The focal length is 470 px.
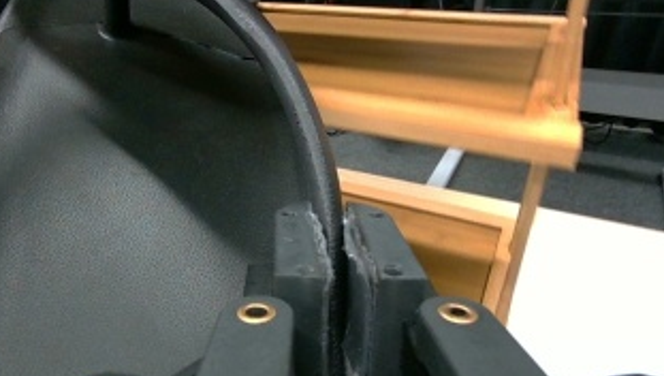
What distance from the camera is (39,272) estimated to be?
140 mm

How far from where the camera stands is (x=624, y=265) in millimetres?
407

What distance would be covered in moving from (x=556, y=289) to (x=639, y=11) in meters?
1.91

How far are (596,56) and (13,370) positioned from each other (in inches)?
88.88

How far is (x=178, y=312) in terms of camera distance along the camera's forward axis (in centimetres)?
12.6

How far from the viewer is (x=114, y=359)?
12.1 cm

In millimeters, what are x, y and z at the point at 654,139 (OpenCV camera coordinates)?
(1331, -196, 2066)

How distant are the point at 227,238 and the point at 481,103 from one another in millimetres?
139

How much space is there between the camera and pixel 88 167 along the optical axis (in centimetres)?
15.7

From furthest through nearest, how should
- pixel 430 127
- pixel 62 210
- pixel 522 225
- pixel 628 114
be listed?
pixel 628 114 → pixel 522 225 → pixel 430 127 → pixel 62 210

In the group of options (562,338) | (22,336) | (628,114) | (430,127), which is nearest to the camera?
(22,336)

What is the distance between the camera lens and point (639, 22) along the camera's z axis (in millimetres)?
1882

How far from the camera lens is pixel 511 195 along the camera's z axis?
67.35 inches

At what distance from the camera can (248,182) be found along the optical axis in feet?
0.47

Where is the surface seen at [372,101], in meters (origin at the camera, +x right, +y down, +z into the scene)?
(0.018, -0.039, 0.216)

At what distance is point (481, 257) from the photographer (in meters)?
0.41

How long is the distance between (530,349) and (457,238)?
124 millimetres

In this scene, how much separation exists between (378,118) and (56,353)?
0.15 m

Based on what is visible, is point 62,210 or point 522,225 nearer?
point 62,210

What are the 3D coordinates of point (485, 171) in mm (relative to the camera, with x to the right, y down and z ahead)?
(586, -59, 1857)

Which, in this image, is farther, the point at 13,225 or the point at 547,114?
the point at 547,114

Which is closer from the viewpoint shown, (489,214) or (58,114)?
(58,114)

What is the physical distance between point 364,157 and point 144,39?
1.80m
